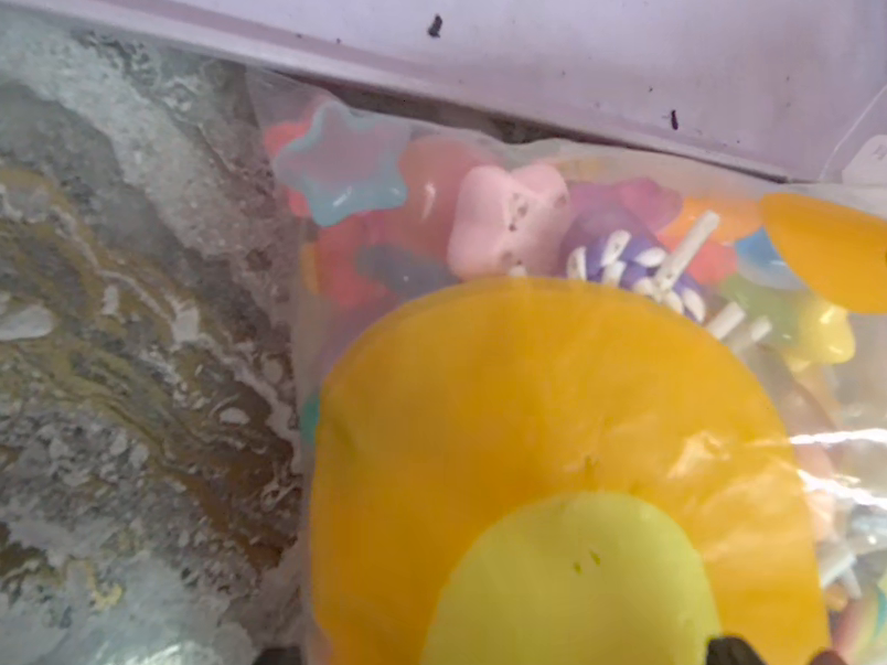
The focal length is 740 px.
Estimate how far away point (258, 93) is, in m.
0.13
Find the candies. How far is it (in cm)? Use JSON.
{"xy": [491, 210], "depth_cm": 10.3}
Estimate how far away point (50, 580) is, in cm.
11.1
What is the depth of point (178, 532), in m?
0.12
